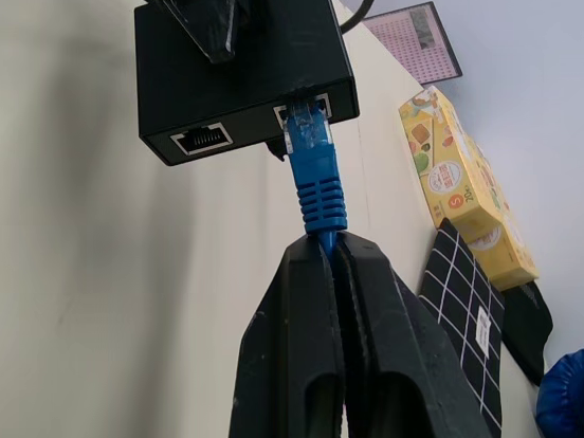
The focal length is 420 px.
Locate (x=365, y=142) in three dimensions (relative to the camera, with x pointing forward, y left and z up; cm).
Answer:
(47.9, -8.4, 8.8)

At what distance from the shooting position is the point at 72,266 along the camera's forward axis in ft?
0.57

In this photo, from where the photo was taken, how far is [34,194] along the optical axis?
175mm

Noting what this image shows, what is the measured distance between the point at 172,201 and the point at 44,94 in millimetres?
82

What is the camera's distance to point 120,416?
0.16 m

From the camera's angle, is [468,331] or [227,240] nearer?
[227,240]

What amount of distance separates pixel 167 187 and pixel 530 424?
1.534ft

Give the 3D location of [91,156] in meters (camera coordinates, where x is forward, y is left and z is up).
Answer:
(0.204, 0.100, 0.031)

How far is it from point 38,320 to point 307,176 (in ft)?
0.41

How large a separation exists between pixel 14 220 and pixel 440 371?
0.17 meters

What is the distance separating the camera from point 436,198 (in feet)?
1.71

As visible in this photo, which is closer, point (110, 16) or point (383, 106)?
point (110, 16)

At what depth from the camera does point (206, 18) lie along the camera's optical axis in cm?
10.1

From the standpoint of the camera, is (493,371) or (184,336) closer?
(184,336)

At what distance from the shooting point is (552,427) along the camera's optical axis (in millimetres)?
455

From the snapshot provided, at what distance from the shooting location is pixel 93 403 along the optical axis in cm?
15.9

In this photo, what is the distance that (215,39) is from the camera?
4.06 inches

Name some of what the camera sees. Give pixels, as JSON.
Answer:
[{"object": "blue Ethernet cable", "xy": [316, 181]}]
